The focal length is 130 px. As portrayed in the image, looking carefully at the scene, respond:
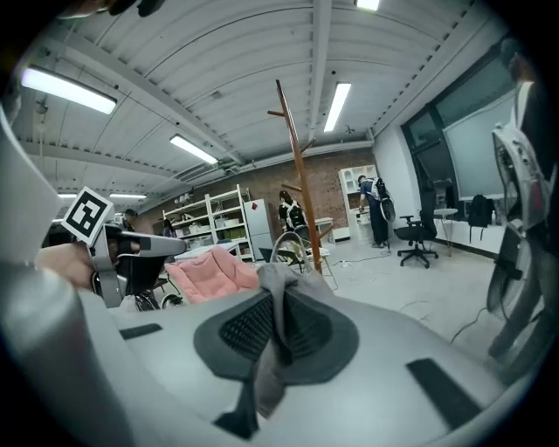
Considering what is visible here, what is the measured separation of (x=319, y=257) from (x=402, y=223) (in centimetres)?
337.5

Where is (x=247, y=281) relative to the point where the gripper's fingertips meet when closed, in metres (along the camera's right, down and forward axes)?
(-0.287, 0.489, 1.001)

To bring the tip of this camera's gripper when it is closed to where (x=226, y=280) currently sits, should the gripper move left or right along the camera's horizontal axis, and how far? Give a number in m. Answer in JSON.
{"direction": "left", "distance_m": 0.489}

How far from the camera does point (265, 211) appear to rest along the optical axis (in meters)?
3.036

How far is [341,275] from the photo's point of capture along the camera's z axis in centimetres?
171.3

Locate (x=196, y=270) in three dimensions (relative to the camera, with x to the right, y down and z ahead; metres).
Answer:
(-0.690, 0.401, 0.939)

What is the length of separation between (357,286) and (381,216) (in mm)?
1602

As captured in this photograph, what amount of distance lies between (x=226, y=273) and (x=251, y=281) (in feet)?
0.859

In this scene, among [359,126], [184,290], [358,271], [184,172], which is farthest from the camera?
[184,172]

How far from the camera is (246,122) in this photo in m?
2.035

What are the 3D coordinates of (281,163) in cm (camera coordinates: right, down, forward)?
(3.5, -157.7, 344.1)

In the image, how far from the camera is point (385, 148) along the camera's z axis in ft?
8.139

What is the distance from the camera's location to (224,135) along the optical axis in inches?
88.22

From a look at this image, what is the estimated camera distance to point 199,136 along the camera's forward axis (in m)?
1.997

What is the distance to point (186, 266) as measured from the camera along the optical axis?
893 mm

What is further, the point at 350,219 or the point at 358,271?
the point at 350,219

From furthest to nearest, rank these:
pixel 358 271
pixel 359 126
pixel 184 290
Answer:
pixel 359 126 > pixel 358 271 > pixel 184 290

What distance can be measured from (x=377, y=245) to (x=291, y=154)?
9.286ft

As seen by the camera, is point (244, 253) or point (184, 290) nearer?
point (184, 290)

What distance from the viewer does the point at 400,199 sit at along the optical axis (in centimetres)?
243.8

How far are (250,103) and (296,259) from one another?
2.433 meters

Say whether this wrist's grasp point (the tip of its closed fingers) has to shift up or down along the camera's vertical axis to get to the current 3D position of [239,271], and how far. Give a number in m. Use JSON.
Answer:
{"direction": "down", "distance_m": 0.424}

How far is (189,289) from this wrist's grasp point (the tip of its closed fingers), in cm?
94.8

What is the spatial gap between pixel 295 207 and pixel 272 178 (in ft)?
5.230

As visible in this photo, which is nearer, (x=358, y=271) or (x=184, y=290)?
(x=184, y=290)

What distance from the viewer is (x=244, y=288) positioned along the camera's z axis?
1.107m

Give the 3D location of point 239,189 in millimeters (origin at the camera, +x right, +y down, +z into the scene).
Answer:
(-968, -770, 3022)
